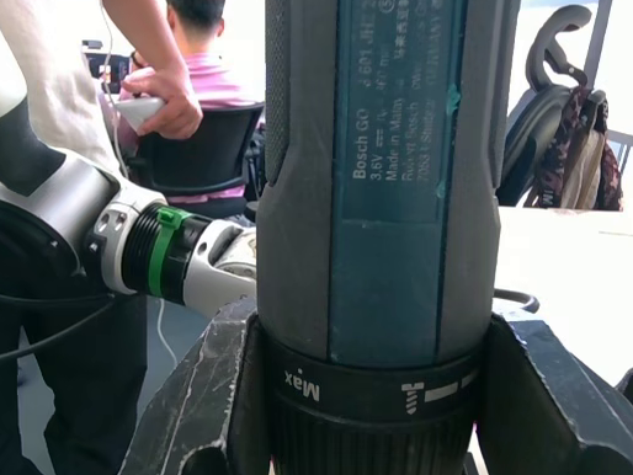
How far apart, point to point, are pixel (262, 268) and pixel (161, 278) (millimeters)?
approximately 226 millimeters
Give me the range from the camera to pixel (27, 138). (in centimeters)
approximately 26.5 centimeters
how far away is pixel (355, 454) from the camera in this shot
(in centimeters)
approximately 7.4 centimeters
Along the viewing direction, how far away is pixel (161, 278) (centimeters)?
approximately 28.4 centimeters
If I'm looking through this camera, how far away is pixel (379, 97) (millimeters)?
approximately 61 millimeters
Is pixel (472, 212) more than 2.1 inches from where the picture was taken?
yes
